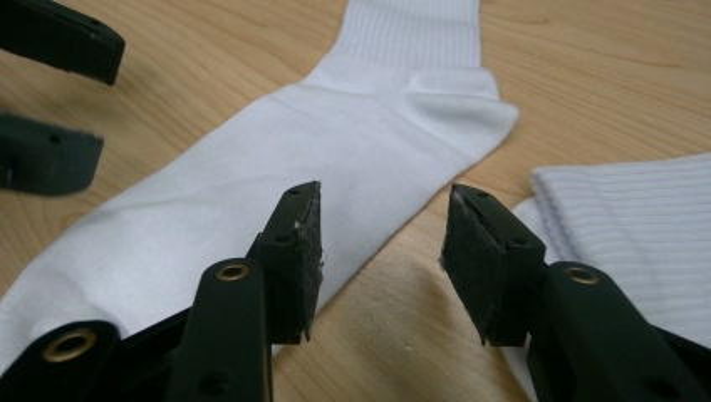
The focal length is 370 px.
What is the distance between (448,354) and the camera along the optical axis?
105mm

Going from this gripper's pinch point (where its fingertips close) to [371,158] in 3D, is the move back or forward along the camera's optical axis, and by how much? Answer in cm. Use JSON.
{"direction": "forward", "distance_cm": 2.9}

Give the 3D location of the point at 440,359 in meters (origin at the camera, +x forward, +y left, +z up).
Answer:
(0.105, -0.025, -0.046)

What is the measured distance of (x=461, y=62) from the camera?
16.7 centimetres

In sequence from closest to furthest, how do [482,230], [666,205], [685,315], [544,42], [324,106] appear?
[482,230] → [685,315] → [666,205] → [324,106] → [544,42]

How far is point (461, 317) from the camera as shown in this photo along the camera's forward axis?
0.364 feet

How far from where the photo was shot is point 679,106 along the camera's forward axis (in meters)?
0.16

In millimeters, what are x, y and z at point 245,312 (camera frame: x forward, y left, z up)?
(57, 17, -17)

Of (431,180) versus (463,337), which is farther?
(431,180)

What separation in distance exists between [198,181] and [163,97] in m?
0.06

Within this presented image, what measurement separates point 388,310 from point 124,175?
114mm

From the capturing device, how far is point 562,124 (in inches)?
6.05

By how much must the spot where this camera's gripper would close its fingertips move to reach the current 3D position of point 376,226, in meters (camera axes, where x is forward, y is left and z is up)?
(0.014, 0.001, -0.003)

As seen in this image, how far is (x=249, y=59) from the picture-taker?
181 millimetres

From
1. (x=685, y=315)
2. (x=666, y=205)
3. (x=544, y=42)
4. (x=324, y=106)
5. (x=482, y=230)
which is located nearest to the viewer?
(x=482, y=230)

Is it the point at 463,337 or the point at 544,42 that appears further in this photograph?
the point at 544,42

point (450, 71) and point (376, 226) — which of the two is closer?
point (376, 226)

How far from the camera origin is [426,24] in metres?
0.19

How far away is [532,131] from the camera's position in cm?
15.2

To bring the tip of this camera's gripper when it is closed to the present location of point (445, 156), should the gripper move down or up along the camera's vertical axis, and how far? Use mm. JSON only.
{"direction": "up", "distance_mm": 24}

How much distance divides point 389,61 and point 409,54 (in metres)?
0.01

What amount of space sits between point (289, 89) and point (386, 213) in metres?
0.07

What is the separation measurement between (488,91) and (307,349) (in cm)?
12.8

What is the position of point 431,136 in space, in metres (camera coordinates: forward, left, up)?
(0.146, -0.031, 0.026)

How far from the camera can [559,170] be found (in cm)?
12.4

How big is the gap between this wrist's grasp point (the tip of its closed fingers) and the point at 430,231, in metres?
0.02
